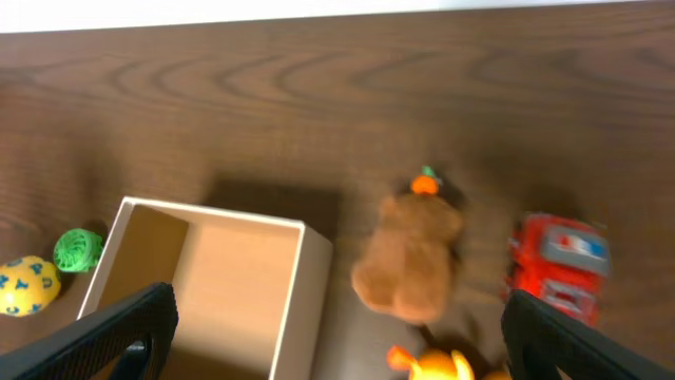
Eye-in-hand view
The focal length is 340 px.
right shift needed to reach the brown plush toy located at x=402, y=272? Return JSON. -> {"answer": true}
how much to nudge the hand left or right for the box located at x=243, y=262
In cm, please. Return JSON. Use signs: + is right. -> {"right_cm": -10.3}
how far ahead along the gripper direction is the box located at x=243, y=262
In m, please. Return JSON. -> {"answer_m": 0.238}
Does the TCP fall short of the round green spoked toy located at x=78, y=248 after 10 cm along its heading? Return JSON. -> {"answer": true}
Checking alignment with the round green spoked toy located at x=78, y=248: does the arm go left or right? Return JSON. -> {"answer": "left"}
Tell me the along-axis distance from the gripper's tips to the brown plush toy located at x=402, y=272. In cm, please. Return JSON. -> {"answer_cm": 14.8}
